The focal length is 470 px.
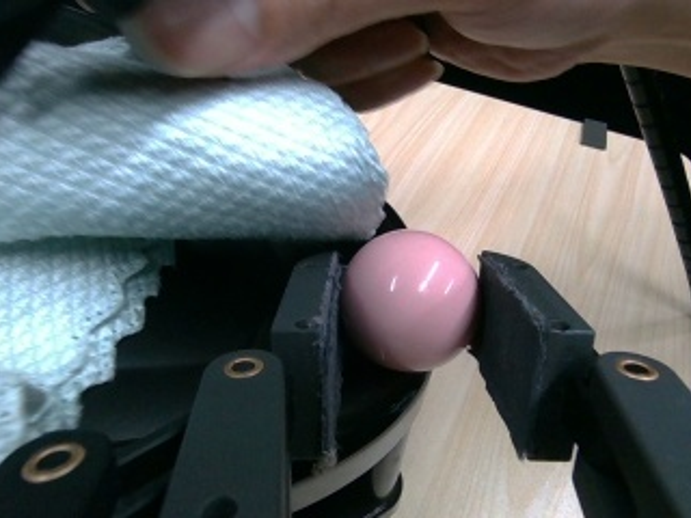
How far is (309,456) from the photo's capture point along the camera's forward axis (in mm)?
87

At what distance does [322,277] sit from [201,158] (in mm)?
46

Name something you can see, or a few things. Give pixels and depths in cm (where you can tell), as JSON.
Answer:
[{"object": "white cloth", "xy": [128, 184], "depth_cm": 6.3}, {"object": "pink ball", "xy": [411, 298], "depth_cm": 10.3}, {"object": "black tray", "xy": [236, 281]}]

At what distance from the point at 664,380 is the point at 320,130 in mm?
68

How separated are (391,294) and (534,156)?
328 mm

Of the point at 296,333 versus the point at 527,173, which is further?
the point at 527,173

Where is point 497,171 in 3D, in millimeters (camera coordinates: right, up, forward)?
(121, 69, 365)

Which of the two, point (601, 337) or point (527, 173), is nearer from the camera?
point (601, 337)

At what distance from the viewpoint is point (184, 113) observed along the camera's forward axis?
0.06 meters

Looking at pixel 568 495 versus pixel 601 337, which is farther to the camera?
pixel 601 337

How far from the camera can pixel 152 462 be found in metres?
0.07

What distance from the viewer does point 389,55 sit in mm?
96

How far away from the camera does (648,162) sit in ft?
1.26

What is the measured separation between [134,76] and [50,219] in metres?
0.02

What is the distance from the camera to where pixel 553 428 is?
3.35 inches

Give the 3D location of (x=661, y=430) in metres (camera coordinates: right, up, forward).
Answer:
(0.044, -0.024, 0.062)

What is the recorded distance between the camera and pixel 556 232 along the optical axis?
12.51 inches

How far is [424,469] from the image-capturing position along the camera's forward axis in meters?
0.21
